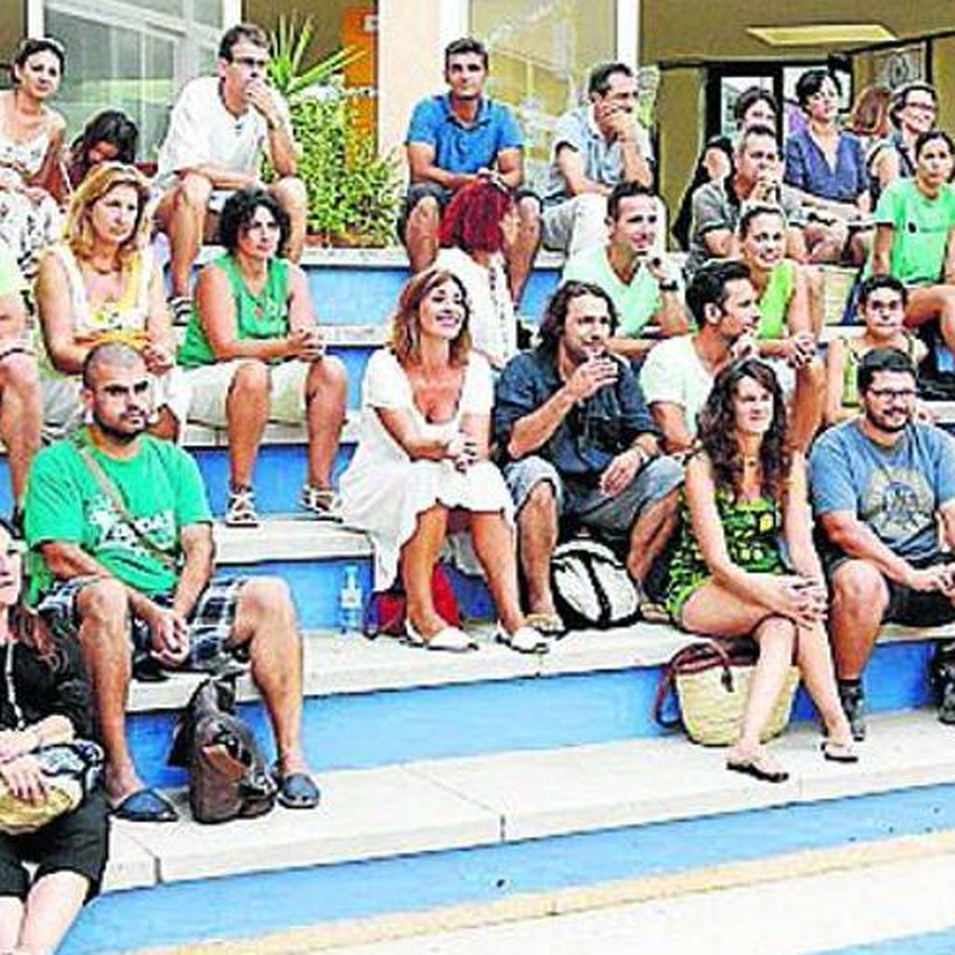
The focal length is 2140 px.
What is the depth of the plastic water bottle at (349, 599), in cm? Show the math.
Opposite edges: (350, 565), (350, 633)
True span ≈ 17.6 cm
Span in pixels = 633 - 565 = 68 px
Distance from the camera = focal length · true span / span in pixels = 2140 · 17.6 / 68 = 553.9 cm
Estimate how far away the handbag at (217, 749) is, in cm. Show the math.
Opposite edges: (202, 680), (256, 818)
True span ≈ 31.3 cm
Span in pixels = √((256 - 202)² + (818 - 680)²) = 148 px
Distance from the camera = focal length · true span / span in pixels = 2140 · 31.3 / 148 = 452.6 cm
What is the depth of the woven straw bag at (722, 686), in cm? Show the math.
Opposite edges: (656, 690), (798, 689)
True span ≈ 35.5 cm
Span in pixels = √((798 - 656)² + (690 - 689)²) = 142 px
Distance from the camera = focal length · true span / span in pixels = 2140 · 35.5 / 142 = 535.0 cm
